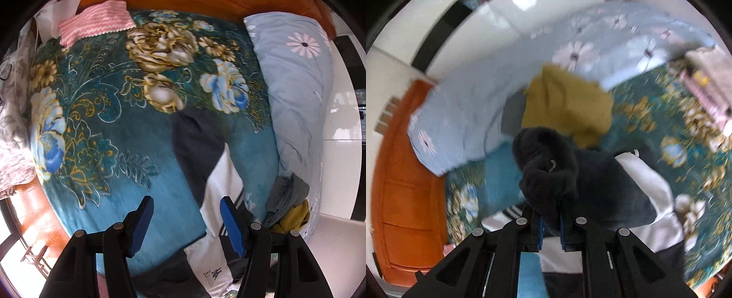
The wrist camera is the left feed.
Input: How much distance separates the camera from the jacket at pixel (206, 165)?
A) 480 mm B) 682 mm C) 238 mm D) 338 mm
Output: D) 338 mm
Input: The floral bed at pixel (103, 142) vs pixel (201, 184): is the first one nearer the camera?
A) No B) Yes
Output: B) Yes
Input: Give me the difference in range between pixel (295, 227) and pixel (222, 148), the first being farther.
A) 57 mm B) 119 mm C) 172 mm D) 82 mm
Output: D) 82 mm
